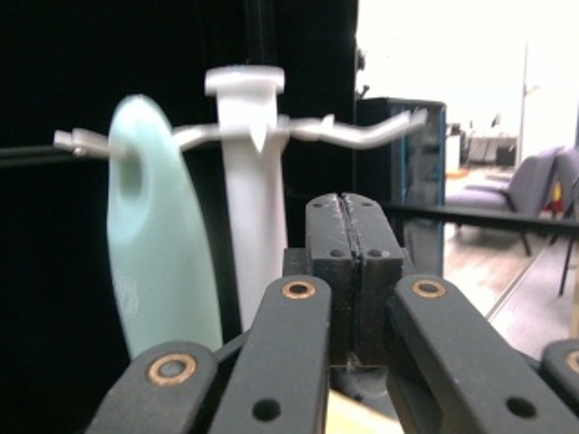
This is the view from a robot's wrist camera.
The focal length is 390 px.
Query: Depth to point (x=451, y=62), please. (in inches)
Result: It's about 161.1in away.
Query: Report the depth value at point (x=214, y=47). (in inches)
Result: The depth is 50.4in.
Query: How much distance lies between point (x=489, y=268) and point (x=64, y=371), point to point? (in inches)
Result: approx 98.9in
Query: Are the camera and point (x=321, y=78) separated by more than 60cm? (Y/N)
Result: Y
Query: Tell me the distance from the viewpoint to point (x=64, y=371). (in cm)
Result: Looks like 108.6cm.
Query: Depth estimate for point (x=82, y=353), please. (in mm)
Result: Roughly 1110mm from the viewpoint.
